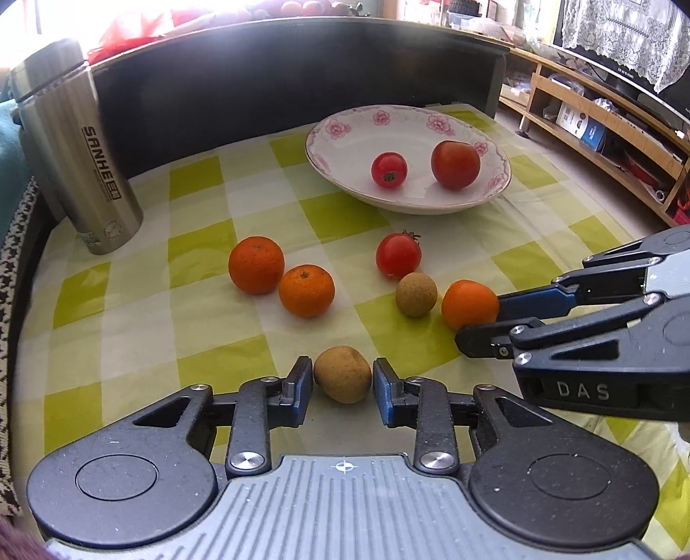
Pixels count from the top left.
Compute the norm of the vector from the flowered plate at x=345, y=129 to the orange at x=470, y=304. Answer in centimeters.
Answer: 22.0 centimetres
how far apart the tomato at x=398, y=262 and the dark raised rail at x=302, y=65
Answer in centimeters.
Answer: 24.3 centimetres
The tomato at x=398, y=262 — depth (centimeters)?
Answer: 19.5 centimetres
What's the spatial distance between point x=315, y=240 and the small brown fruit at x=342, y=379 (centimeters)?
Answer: 12.0 centimetres
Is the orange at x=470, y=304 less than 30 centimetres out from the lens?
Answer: yes
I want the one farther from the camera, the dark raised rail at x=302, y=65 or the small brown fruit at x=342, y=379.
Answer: the dark raised rail
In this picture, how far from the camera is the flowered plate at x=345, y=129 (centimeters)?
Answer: 29.2 centimetres
